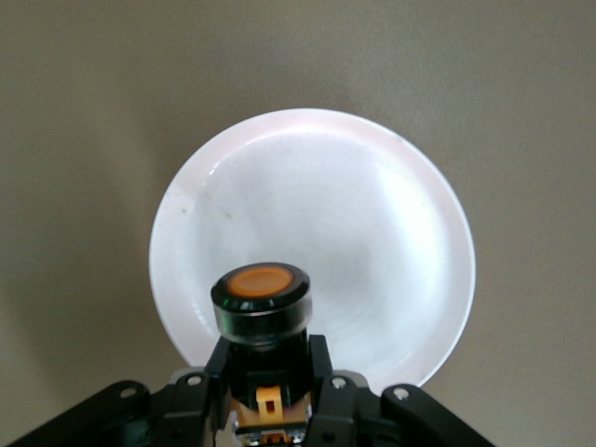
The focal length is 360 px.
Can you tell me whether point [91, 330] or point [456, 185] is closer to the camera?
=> Closer: point [456, 185]
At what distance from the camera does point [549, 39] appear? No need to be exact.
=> Point [549, 39] sits about 184 mm away.
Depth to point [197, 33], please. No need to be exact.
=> Around 205 mm.
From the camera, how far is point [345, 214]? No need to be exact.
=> Its depth is about 209 mm.
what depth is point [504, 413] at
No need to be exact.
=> 224 mm, roughly.
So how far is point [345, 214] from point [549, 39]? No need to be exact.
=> Approximately 138 mm.
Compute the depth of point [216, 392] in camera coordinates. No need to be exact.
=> Point [216, 392] sits about 121 mm away.
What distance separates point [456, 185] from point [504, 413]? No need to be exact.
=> approx 148 mm
